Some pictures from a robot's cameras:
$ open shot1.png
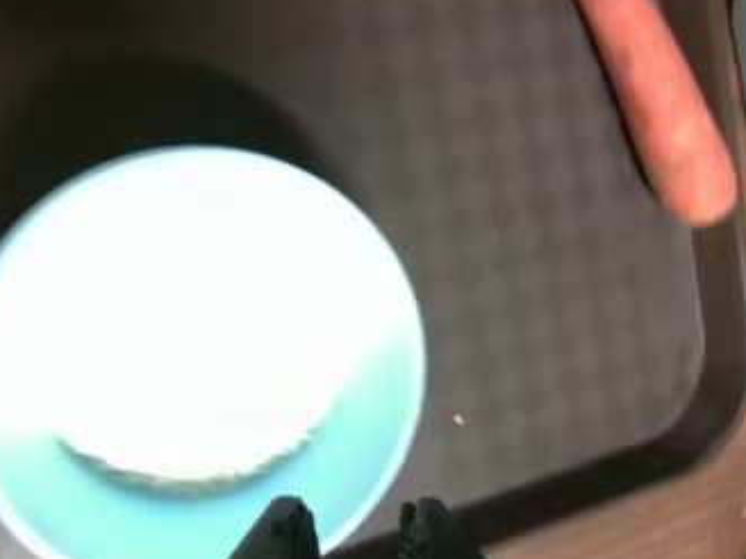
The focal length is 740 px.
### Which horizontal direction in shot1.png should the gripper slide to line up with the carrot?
right

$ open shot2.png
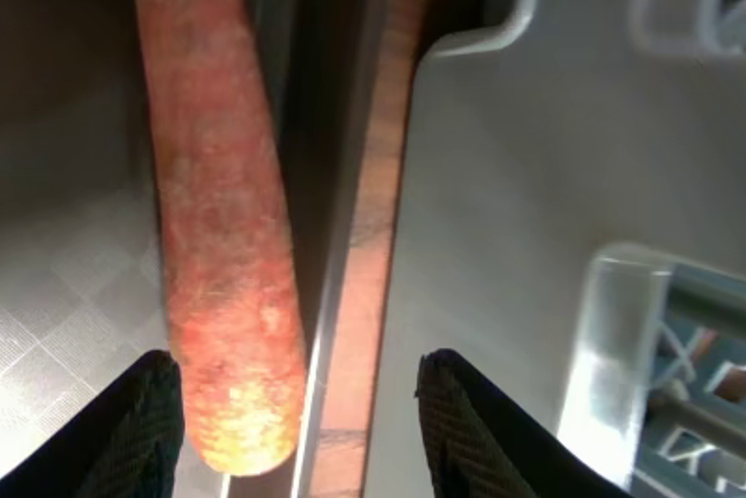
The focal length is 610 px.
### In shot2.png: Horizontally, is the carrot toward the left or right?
left

